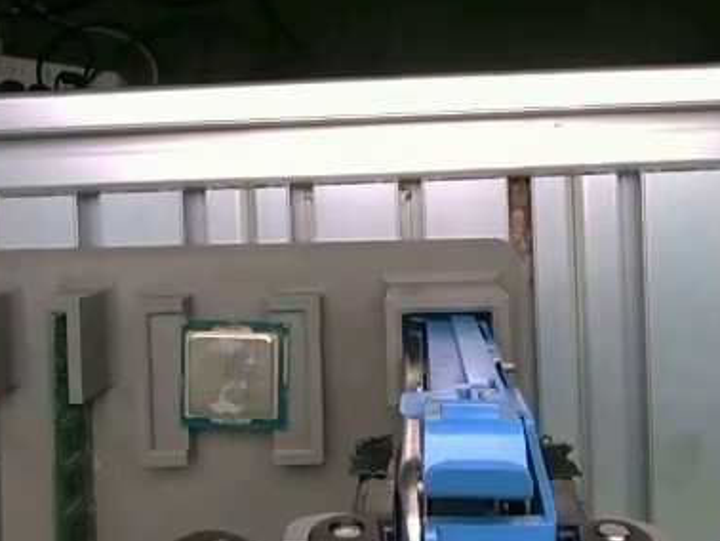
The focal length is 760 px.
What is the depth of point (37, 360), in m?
0.268
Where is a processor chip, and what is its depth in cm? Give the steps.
Position in the image: (235, 383)
Endpoints: (235, 322), (235, 427)
Apparent span = 427 - 322 = 105 px
Real span ~ 3.6 cm
Distance from the camera = focal length * real span / apparent span = 760 * 3.6 / 105 = 26.1 cm
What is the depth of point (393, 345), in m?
0.251
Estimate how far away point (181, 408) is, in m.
0.261
